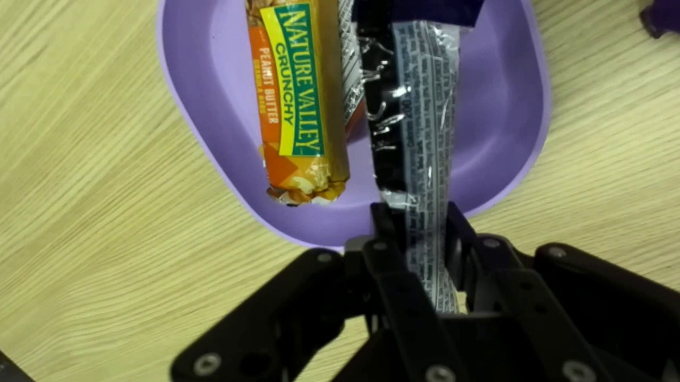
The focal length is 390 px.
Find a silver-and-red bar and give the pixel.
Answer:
[351,63]

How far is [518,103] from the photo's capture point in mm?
201

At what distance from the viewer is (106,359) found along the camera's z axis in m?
0.430

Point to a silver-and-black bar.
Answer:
[427, 116]

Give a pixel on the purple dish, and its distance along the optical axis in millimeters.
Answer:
(501, 101), 208 millimeters

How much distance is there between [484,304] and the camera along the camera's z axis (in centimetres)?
10.4

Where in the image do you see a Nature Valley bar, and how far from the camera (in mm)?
[297, 95], 179 mm

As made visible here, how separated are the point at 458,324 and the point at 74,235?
37.2 centimetres

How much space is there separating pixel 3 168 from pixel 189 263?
0.183 metres

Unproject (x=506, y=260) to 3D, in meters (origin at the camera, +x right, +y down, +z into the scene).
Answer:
(0.050, 0.021, 0.119)

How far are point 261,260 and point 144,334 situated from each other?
181mm

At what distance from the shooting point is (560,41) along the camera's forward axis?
0.627 feet

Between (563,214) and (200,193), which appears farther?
(200,193)

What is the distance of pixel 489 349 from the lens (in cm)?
8.8

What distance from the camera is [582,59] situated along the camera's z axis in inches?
7.55

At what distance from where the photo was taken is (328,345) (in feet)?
1.076

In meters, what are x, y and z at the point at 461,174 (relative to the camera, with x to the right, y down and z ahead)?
(0.070, -0.010, 0.230)

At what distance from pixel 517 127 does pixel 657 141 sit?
0.230 feet

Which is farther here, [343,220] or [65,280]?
[65,280]

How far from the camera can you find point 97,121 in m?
0.287

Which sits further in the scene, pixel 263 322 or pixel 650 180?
pixel 650 180
